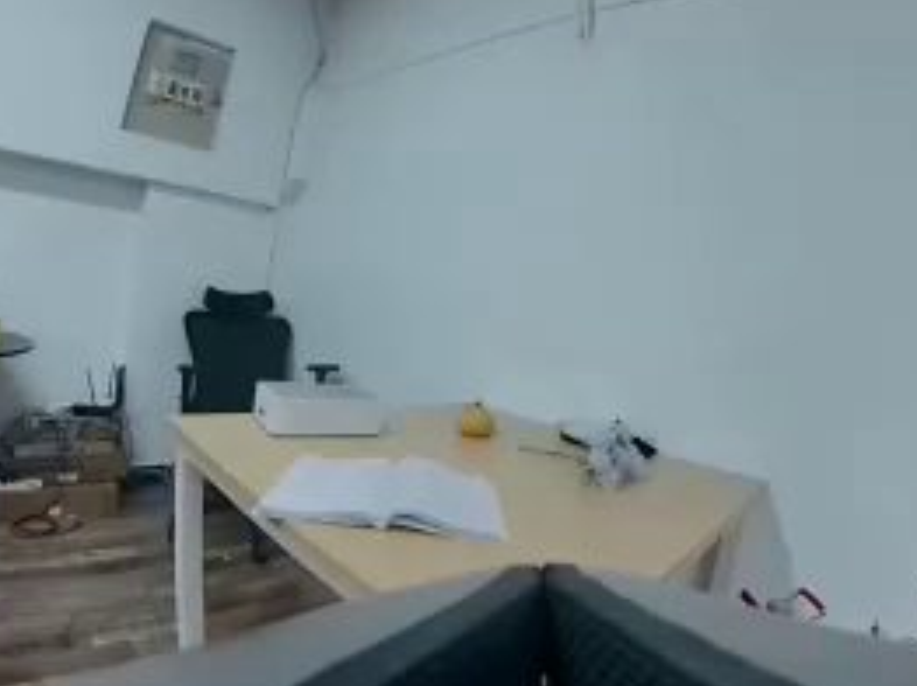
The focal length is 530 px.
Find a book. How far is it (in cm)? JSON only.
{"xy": [393, 502], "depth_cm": 75.0}
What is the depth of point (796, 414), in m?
1.183
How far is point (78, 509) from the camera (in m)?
1.733
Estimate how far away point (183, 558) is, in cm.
101.3
